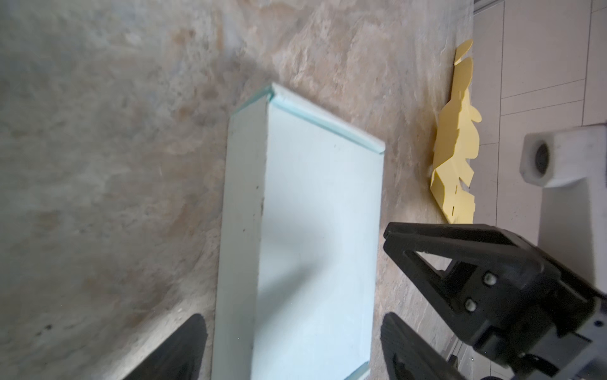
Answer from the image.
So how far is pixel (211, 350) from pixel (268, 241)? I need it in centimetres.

7.6cm

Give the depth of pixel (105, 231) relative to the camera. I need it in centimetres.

8.8cm

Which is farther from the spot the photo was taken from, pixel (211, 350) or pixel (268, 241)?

pixel (211, 350)

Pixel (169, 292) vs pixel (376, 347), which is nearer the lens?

pixel (169, 292)

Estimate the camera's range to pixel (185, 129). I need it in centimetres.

10.6cm

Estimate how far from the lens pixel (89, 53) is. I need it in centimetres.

8.3cm

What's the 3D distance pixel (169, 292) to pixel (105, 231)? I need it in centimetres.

3.8cm

